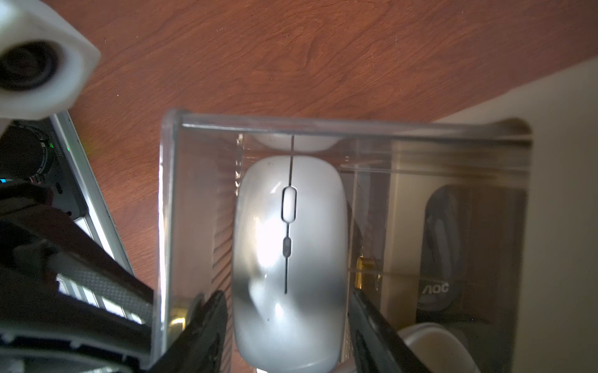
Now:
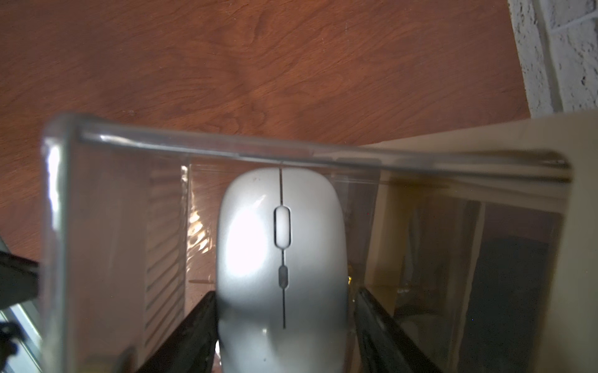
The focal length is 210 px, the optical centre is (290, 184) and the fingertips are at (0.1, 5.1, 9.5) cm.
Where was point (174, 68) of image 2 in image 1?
[240, 95]
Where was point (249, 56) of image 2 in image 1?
[301, 78]
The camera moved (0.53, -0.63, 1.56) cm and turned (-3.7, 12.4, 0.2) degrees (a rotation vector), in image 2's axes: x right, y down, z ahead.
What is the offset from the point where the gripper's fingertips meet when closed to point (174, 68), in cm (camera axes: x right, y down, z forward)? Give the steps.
Same point in image 1: (240, 95)
Lens distortion: small
With the camera's turn undone = (240, 95) rotated by (3.7, -12.4, -0.2) degrees = (186, 71)
Parallax in x = 186 - 174 = 12 px
Pixels from centre = 186 - 290 = -104 px
Depth = (focal length * move right - pixels from centre * move ahead) / parallax = (210 * 0.53 - (-104) * 1.56) / 12 = (111.3 - (-162.24)) / 12 = 273.54 / 12 = 22.8 cm
Right of the camera ~ -12.6 cm
Down from the camera ~ -11.8 cm
Offset = (right, down, depth) - fingertips = (-12.6, -11.8, 22.8) - (0.1, 5.1, 9.5) = (-12.7, -16.9, 13.3) cm
Between the fingers? no
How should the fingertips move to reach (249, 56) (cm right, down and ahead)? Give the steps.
Same point in image 1: (301, 78)
Lens distortion: small
With the camera's turn undone = (301, 78) rotated by (3.7, -12.4, -0.2) degrees = (254, 59)
Parallax in x = 254 - 249 = 5 px, too small to triangulate
Depth by eye ~ 24.1 cm
Right of the camera ~ -4.8 cm
Down from the camera ~ -13.7 cm
Offset = (right, down, depth) - fingertips = (-4.8, -13.7, 24.1) - (0.1, 5.1, 9.5) = (-4.9, -18.8, 14.6) cm
Between the fingers? no
